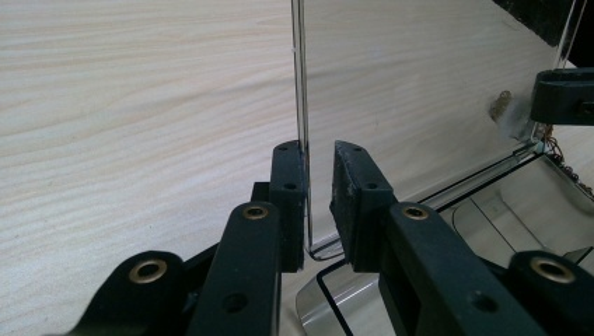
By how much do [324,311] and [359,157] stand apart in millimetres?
58

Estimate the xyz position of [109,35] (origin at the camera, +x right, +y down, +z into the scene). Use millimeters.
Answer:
(-131, -93, 212)

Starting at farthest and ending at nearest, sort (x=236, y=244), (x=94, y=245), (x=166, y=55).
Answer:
1. (x=166, y=55)
2. (x=94, y=245)
3. (x=236, y=244)

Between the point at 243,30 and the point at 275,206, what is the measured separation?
0.223 metres

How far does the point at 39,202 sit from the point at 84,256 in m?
0.036

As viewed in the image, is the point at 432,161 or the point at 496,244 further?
the point at 496,244

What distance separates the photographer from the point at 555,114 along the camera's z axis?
17.1 cm

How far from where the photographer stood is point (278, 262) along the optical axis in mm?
61

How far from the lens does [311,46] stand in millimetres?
92

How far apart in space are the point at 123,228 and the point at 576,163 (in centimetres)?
36.9

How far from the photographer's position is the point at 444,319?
5.0 cm

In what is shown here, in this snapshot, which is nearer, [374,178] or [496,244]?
[374,178]

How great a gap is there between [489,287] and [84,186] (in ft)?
0.558

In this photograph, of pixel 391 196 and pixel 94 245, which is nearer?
pixel 391 196

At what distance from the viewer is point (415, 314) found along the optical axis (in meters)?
0.066

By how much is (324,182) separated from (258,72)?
0.153m

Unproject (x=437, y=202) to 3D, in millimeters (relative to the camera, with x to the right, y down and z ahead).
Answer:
(72, 18, 153)

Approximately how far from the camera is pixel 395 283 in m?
0.074

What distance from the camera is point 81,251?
13.4 centimetres

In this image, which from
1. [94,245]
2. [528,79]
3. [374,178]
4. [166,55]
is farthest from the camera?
[166,55]

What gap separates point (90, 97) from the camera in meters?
0.180

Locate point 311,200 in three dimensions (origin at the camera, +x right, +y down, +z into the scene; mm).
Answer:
(6, 12, 105)

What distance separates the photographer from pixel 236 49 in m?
0.241
